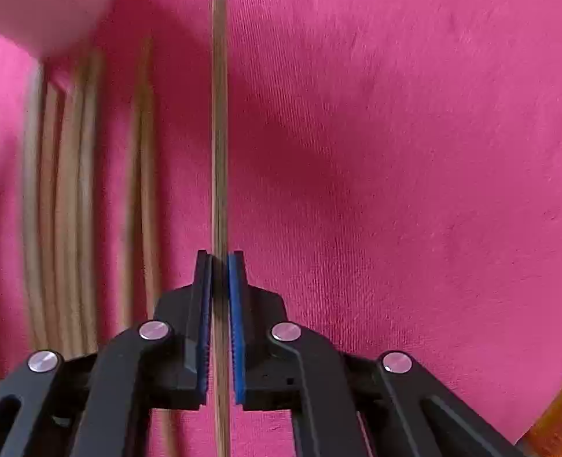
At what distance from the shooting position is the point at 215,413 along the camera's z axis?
0.500 ft

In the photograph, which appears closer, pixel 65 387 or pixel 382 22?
pixel 65 387

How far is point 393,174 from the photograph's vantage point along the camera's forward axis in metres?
0.145

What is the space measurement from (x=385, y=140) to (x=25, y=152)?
0.610ft

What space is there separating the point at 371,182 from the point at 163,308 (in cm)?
9.7

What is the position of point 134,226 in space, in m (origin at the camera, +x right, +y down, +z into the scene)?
(-0.067, 0.000, 0.155)

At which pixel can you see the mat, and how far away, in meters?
(421, 164), 0.144 meters

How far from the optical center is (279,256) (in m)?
0.150

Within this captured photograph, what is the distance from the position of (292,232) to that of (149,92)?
94 mm

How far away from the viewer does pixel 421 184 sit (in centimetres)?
14.4

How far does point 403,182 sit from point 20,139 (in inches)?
8.03

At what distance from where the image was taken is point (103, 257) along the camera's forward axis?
158 millimetres

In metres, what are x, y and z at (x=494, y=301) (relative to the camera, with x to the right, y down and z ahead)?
(0.099, 0.037, 0.142)

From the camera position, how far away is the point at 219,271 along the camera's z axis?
12.2cm

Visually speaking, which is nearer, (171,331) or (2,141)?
(171,331)

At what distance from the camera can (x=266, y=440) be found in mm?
152

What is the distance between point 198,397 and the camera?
0.234ft
